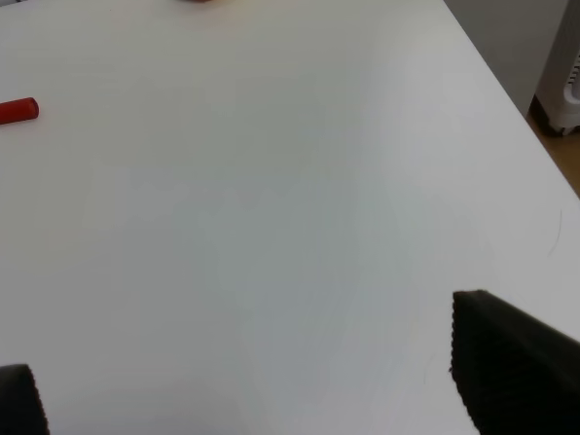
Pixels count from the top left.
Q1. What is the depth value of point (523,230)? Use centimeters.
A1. 37.7 cm

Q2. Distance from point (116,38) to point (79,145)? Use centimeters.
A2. 14.1 cm

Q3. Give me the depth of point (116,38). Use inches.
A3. 21.8 in

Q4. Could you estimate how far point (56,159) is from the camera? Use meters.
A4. 0.458 m

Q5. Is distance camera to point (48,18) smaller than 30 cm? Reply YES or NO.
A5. NO

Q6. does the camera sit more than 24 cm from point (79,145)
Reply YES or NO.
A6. YES

